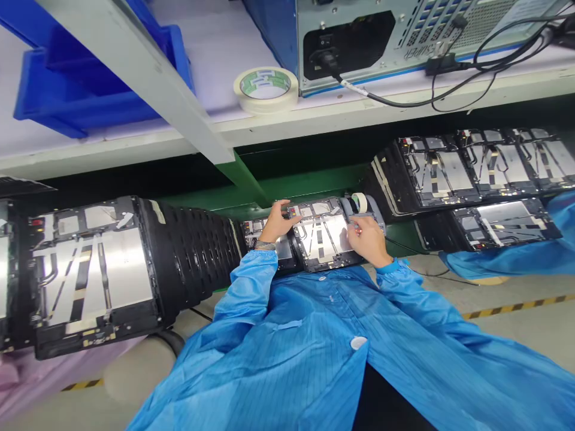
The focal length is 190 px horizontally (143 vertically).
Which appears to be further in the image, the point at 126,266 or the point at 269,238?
the point at 269,238

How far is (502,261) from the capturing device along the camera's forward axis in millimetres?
740

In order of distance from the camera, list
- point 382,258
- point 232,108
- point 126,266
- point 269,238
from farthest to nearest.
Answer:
point 269,238
point 382,258
point 232,108
point 126,266

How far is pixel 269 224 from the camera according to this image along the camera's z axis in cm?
47.0

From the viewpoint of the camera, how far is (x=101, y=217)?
294 mm

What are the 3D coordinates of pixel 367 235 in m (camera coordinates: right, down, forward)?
(0.178, 0.059, 0.404)

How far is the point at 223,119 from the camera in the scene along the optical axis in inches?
12.32

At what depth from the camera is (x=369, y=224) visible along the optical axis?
41.8cm

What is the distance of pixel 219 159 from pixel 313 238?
327 mm

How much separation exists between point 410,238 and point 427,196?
0.34 m

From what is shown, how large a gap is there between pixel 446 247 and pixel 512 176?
29.6 cm

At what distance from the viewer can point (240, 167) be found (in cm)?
38.9

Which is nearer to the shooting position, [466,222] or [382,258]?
[382,258]

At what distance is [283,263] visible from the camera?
0.63m

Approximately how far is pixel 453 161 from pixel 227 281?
663mm

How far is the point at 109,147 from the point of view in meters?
0.32

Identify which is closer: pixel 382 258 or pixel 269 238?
pixel 382 258

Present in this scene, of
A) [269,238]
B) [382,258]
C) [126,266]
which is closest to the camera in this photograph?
[126,266]

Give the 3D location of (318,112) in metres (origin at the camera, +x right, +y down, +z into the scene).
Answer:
(0.051, -0.225, 0.310)

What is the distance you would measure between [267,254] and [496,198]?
575 mm

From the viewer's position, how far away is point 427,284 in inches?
51.05

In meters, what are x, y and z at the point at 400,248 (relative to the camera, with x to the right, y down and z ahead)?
(0.420, 0.162, 0.671)

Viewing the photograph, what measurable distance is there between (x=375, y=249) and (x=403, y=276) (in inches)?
3.26
